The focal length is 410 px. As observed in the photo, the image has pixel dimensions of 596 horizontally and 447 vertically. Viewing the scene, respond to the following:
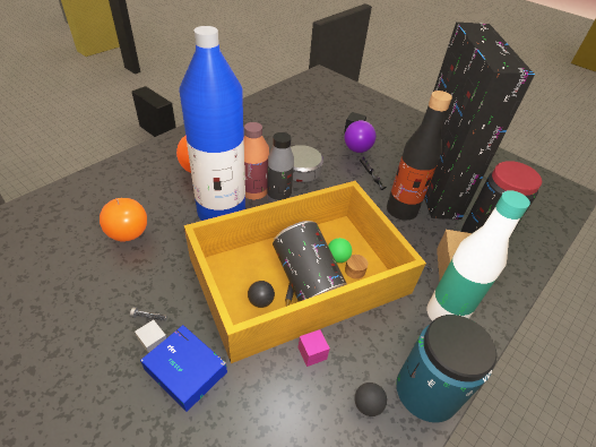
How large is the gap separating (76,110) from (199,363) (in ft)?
7.22

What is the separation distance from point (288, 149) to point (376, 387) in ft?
1.31

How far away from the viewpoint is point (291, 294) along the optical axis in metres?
0.62

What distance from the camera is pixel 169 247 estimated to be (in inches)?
26.92

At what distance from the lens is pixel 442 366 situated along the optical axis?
16.90 inches

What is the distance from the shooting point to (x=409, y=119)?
1.03 meters

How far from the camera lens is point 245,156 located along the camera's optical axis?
2.352 feet

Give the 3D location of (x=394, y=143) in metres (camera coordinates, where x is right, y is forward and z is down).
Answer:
(0.217, 0.951, -0.181)

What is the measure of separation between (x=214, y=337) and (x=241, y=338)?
0.247ft

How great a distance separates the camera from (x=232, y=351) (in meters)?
0.53

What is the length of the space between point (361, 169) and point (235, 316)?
0.43 meters

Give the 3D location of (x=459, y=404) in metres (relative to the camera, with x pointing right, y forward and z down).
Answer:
(0.186, 0.470, 0.208)

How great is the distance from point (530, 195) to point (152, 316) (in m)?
0.59

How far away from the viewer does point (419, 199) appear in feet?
2.43

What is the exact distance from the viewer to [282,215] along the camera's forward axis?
68.5 cm

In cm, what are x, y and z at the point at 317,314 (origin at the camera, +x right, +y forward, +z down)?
(2.6, 55.9, 12.3)

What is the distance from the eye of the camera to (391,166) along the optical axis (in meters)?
0.89

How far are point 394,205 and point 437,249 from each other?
4.33 inches
